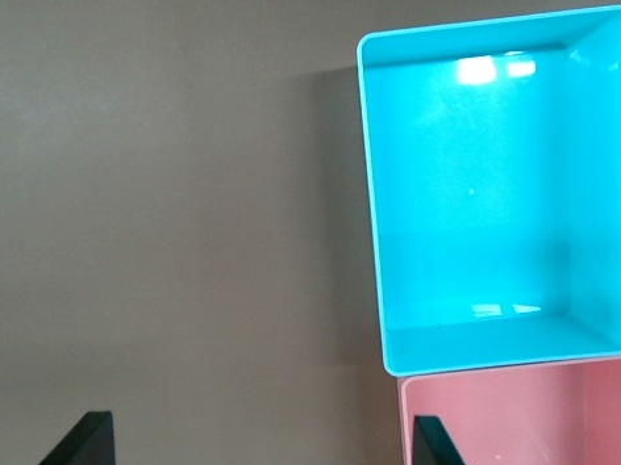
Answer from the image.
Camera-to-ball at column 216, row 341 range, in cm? no ball in this image
